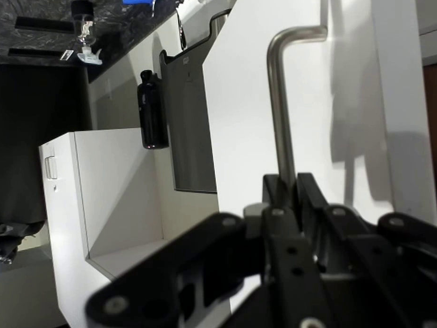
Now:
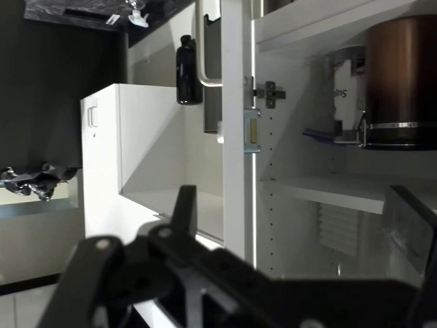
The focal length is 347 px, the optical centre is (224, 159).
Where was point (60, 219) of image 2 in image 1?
[32, 275]
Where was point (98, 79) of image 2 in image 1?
[59, 117]
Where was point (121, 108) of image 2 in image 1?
[79, 159]
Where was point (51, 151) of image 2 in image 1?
[9, 207]
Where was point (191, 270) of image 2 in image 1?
on the gripper
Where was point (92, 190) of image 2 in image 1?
[59, 249]
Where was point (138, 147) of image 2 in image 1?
[103, 202]
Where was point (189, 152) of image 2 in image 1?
[164, 200]
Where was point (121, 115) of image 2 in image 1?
[80, 167]
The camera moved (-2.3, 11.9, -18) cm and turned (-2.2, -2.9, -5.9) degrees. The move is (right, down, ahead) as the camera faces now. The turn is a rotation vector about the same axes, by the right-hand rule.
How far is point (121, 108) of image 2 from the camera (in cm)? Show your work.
In image 1: (79, 159)
Lens distortion: small
Corrected for the turn = (79, 159) rotated by (2.2, 2.9, 5.9) degrees = (100, 132)
Shift in y = 132 − 108 = 24 px
Pixels from centre = 132 − 159 = -27 px
Depth = (focal length × move down − pixels from centre × move ahead) ÷ shift = (347 × 11.9 − (-27) × (-18)) ÷ 24 = (4129.3 − 486) ÷ 24 = 3643.3 ÷ 24 = 151.8 cm
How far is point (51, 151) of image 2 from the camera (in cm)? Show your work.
In image 1: (9, 207)
Lens distortion: small
Corrected for the turn = (9, 207) rotated by (2.2, 2.9, 5.9) degrees = (30, 172)
Shift in x = 30 − 51 = -21 px
Pixels from centre = 30 − 224 = -194 px
Depth = (focal length × move right − pixels from centre × move ahead) ÷ shift = (347 × (-2.3) − (-194) × (-18)) ÷ (-21) = (-798.1 − 3492) ÷ (-21) = -4290.1 ÷ (-21) = 204.3 cm
